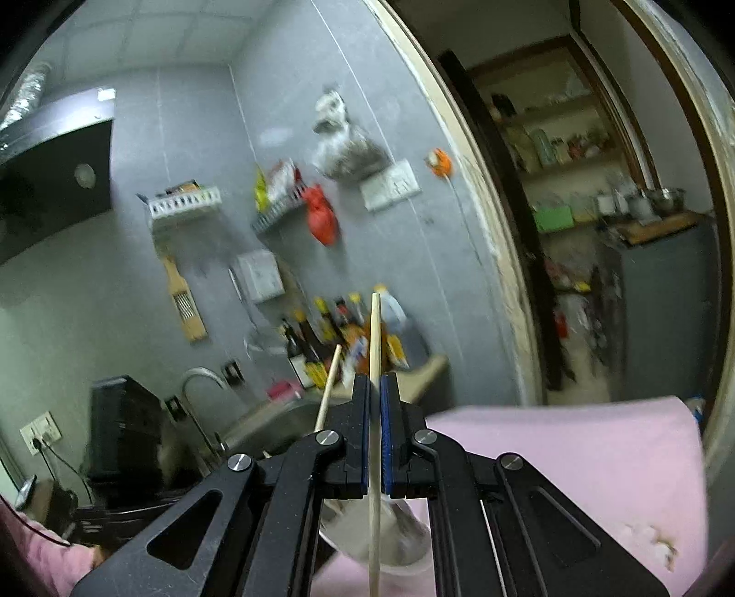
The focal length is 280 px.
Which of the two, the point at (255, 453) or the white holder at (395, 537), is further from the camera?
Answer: The point at (255, 453)
